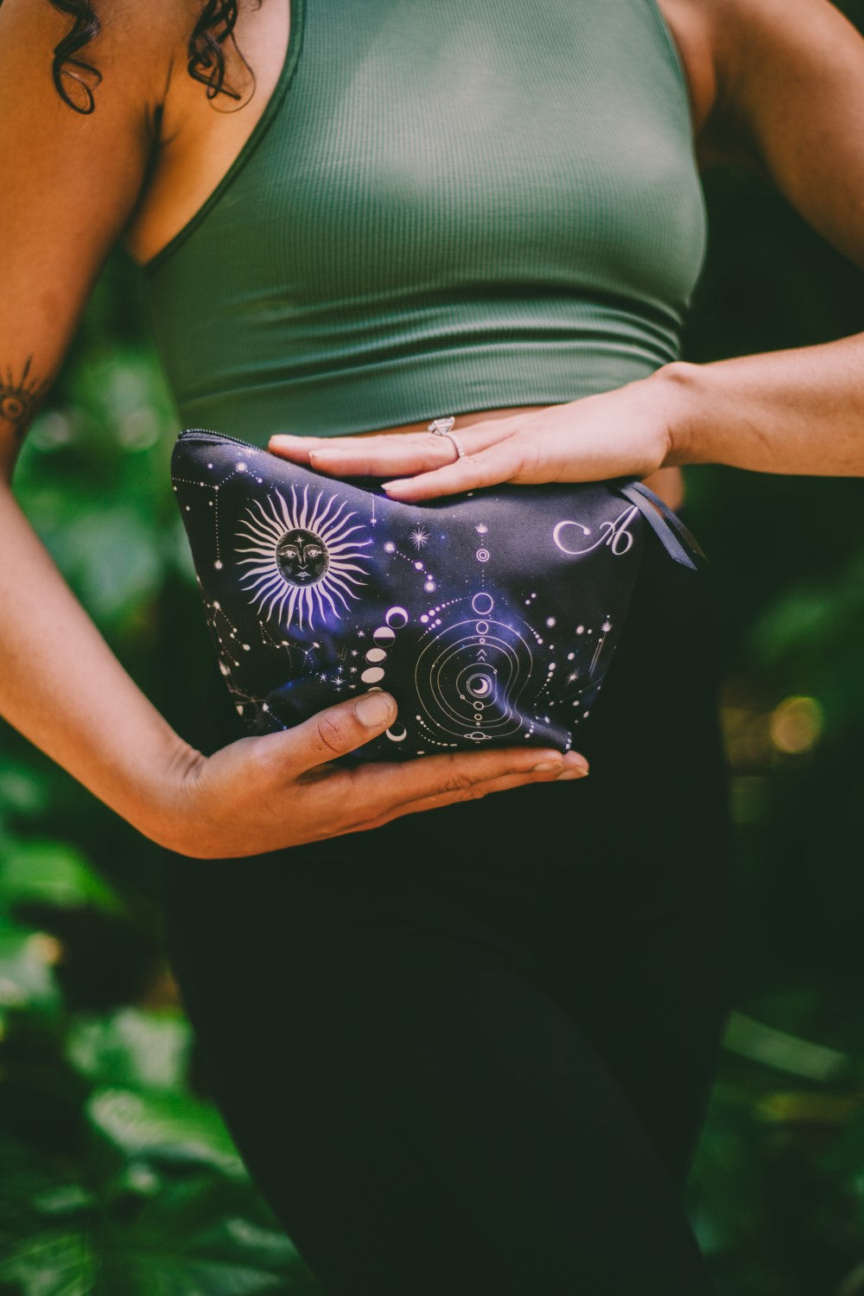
If you measured the cosmetic pouch with a tape, what would you get along its longest side, in centimeters? A rough figure will do.

I make the cosmetic pouch about 21 centimetres.

